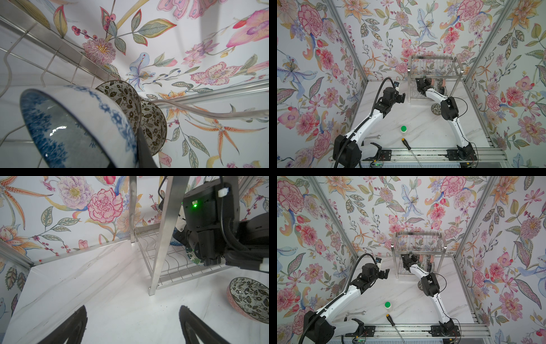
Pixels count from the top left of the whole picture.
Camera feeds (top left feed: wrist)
Relative to the camera, pixel <234, 54> sits at a depth of 11.1 inches.
From the viewpoint of this photo, pixel <35, 41> is 5.8 inches away.
Pixel <40, 101> appears at a camera distance of 3.3 inches.
From where the picture was taken, pixel <181, 96> is about 20.5 inches away.
The distance of pixel <181, 96> from pixel <234, 54> is about 11.4 inches.
Pixel <149, 41> has a depth from the camera of 9.7 inches.
In camera coordinates, pixel <181, 17> has a depth of 7.8 inches.
The z-distance from the camera to pixel <77, 38> is 8.9 inches.
